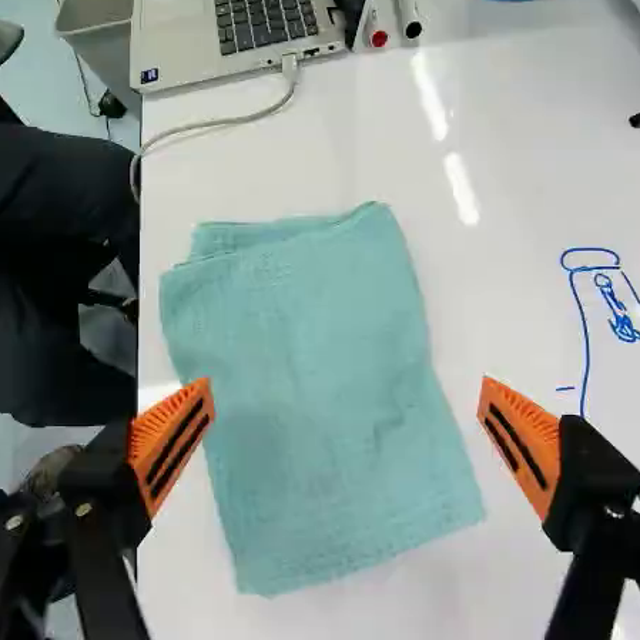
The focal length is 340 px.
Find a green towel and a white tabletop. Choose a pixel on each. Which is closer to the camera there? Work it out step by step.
Green towel: at (320, 398), depth: about 22.3 cm
White tabletop: at (513, 170), depth: about 29.1 cm
Compare the depths: 22.3 < 29.1
Closer to the camera: green towel
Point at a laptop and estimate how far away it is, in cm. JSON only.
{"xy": [251, 20], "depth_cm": 35.7}
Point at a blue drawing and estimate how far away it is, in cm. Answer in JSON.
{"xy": [623, 329], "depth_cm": 24.2}
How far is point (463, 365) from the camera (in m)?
0.241
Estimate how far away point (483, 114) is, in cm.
31.3
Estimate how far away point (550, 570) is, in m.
0.195
